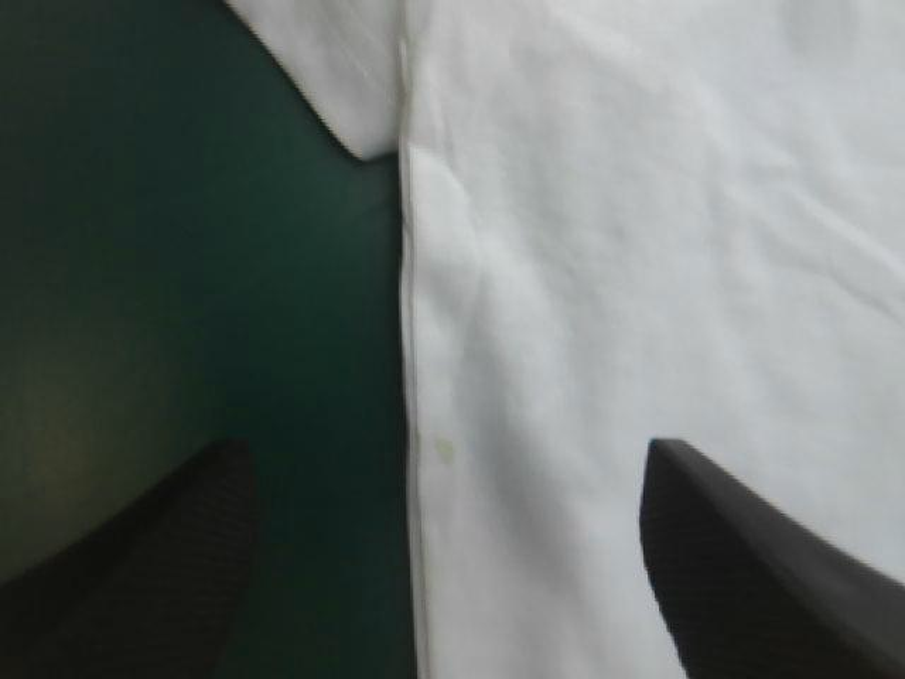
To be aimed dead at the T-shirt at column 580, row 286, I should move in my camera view up.
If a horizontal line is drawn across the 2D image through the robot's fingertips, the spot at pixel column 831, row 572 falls below it.
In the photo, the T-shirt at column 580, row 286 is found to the right of the gripper.
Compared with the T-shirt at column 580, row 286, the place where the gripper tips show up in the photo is lower.
